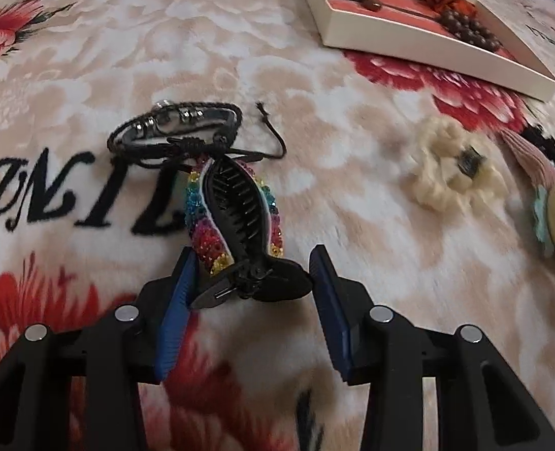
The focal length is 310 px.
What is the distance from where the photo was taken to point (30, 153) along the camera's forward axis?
147 mm

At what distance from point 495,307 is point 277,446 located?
13.1 centimetres

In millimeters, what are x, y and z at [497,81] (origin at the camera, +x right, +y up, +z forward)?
(245, 143, 252)

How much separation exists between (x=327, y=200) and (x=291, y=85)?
0.09m

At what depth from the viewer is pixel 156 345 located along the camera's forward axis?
70 millimetres

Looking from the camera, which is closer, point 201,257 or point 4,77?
point 201,257

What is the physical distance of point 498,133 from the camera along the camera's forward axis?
0.22m

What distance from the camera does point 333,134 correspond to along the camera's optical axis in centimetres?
18.5

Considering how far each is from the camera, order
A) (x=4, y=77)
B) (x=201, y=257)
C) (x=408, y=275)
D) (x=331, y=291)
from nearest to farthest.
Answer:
(x=331, y=291) → (x=201, y=257) → (x=408, y=275) → (x=4, y=77)

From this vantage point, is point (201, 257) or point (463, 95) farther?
point (463, 95)

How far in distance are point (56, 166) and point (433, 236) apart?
0.709 ft

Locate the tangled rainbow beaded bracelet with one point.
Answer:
[201,230]

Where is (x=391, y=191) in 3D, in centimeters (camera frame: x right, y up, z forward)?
(6.5, 1.8, 17.1)

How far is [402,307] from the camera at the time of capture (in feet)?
0.45

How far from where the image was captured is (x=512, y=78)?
246 mm

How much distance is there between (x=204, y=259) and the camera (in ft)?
0.37

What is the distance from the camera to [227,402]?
4.21 inches

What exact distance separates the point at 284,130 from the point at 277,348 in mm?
122
